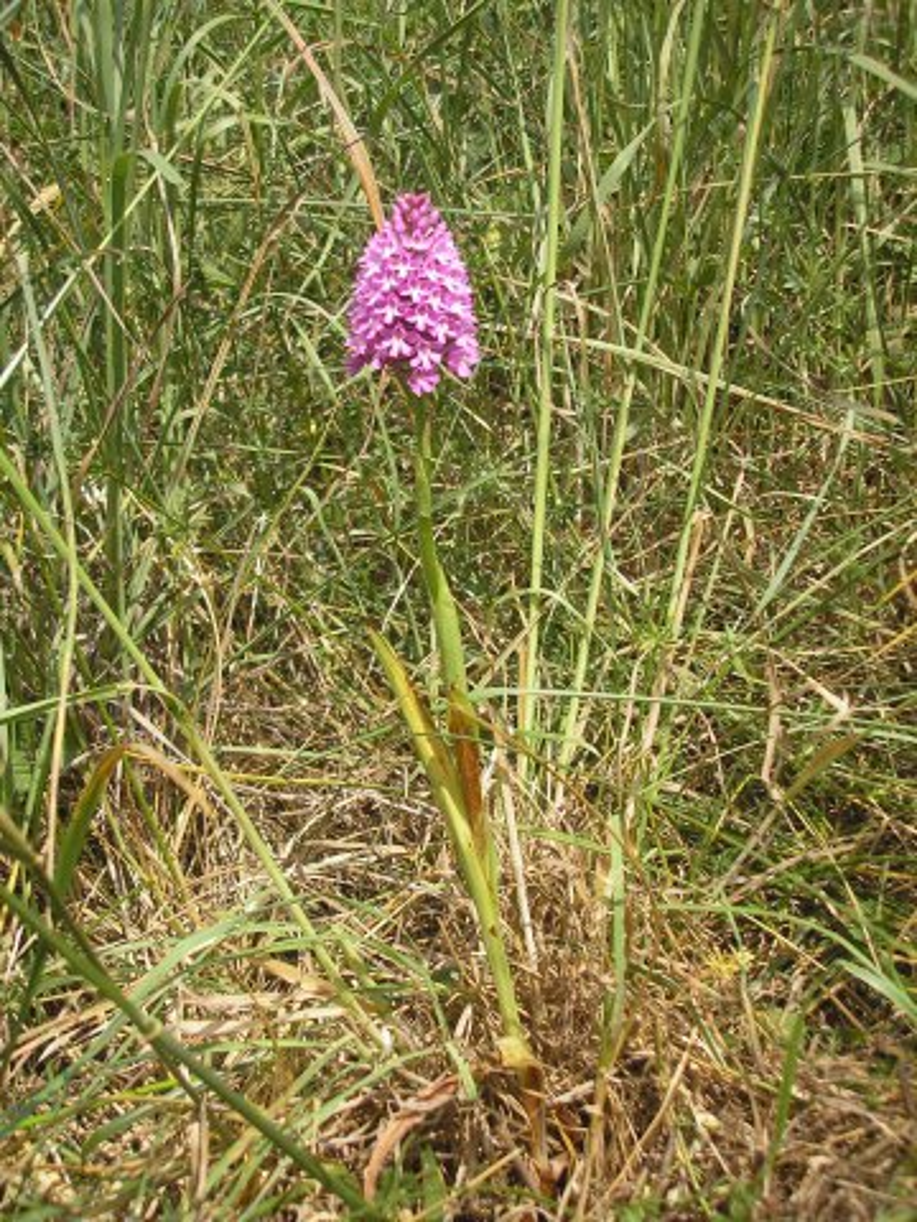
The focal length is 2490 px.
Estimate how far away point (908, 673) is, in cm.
83.1
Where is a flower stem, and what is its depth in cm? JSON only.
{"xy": [434, 563], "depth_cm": 69.1}
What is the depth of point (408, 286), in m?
0.700
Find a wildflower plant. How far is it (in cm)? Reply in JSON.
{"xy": [419, 355], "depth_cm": 69.6}
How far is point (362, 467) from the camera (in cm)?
92.1
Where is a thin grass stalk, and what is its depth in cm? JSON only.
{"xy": [722, 314], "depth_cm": 79.0}
